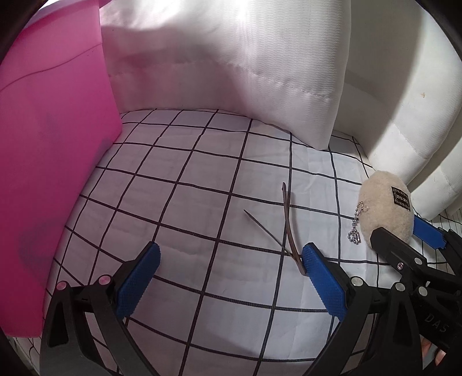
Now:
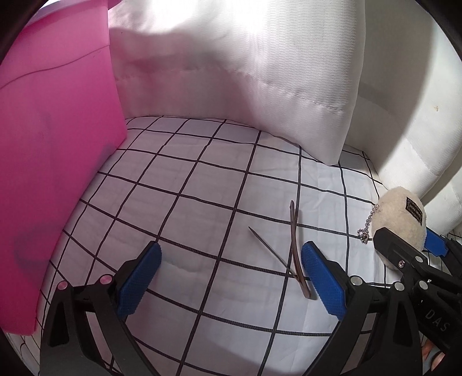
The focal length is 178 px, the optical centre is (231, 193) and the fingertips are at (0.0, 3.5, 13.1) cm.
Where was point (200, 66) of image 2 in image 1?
[192, 59]
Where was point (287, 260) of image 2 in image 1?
[282, 239]
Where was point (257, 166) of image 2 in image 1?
[249, 153]
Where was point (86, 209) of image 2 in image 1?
[87, 203]
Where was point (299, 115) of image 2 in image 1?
[288, 103]
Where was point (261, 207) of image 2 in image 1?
[255, 191]
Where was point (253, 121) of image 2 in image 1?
[245, 110]
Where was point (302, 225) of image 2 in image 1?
[294, 206]
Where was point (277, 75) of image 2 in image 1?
[266, 66]
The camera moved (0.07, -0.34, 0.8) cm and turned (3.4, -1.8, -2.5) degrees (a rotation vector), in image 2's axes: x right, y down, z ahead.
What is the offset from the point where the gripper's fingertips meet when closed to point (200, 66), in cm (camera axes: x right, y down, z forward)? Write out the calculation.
Same point in image 1: (192, 59)
Lens distortion: too large to triangulate
Estimated depth ~ 16.1 cm
Right of the camera ~ -3.5 cm
Down from the camera ~ -14.3 cm
From the fingertips = (right, down, depth) - fingertips = (-3.5, -14.3, 16.1) - (0.0, 3.5, 13.1) = (-3.5, -17.8, 3.0) cm
Between the fingers? no
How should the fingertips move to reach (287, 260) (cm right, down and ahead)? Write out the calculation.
Same point in image 1: (282, 239)
Lens distortion: small
With the camera's turn undone = (282, 239) rotated by (-3.4, 1.8, 2.5) degrees = (287, 253)
Shift in y = 253 - 260 = -7 px, too small to triangulate
Estimated depth ~ 11.0 cm
Right of the camera ~ 3.8 cm
Down from the camera ~ 4.5 cm
From the fingertips = (right, down, depth) - fingertips = (3.8, 4.5, 11.0) - (0.0, 3.5, 13.1) = (3.8, 1.0, -2.1) cm
Between the fingers? maybe
